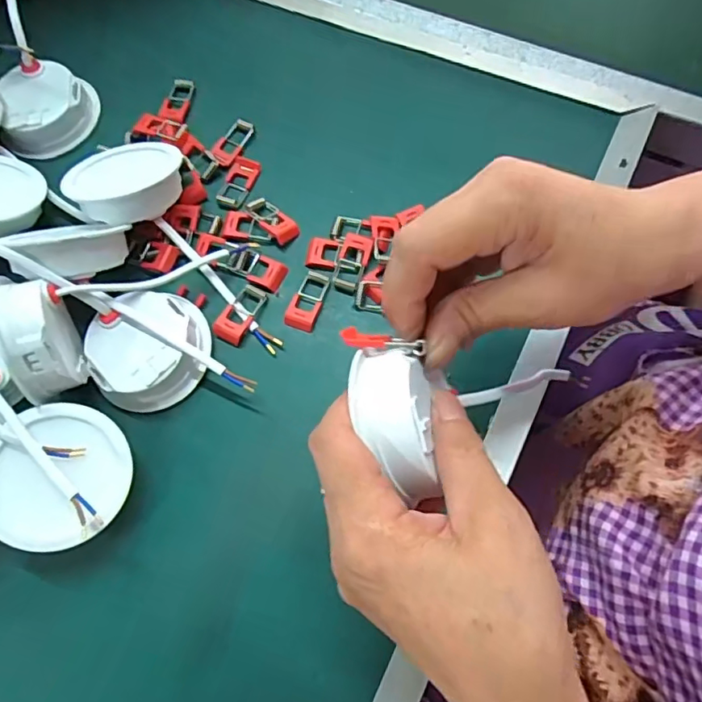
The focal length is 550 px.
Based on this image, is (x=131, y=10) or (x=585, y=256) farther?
(x=131, y=10)

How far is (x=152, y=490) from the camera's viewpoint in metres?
0.309

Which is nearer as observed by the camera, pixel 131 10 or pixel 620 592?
pixel 620 592

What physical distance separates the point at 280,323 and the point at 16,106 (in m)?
0.236

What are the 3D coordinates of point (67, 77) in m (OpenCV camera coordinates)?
(-0.197, -0.190, 0.383)

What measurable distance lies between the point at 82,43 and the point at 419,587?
0.453 metres

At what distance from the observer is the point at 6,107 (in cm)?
37.0

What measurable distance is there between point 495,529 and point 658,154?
35.9 centimetres

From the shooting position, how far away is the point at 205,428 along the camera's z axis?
0.317 m

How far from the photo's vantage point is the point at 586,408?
0.364 meters

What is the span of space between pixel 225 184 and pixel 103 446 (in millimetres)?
185

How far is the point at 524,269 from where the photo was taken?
215 millimetres

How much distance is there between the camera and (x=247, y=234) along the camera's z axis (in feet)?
1.151

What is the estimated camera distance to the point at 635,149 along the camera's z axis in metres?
0.362

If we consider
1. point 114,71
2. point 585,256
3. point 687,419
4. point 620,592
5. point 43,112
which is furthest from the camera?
point 114,71

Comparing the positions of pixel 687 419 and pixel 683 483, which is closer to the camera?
pixel 683 483

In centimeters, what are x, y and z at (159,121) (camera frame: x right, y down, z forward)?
(-13.3, -16.0, 38.3)

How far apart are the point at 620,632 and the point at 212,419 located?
24.6 cm

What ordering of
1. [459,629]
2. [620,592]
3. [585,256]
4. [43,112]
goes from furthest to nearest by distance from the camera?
[43,112]
[620,592]
[585,256]
[459,629]

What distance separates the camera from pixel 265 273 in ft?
1.124

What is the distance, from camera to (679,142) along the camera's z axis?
1.349ft

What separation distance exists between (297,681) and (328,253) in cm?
23.7

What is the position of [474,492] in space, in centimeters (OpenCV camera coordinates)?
(4.3, 5.0, 19.3)
